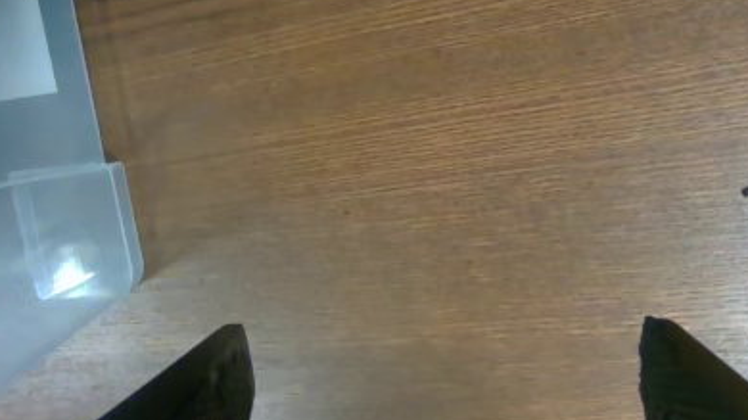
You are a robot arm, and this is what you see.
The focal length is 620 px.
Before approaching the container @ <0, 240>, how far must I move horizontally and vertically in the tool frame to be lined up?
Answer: 232 mm to the left; 120 mm down.
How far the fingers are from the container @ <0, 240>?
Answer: 330 mm.
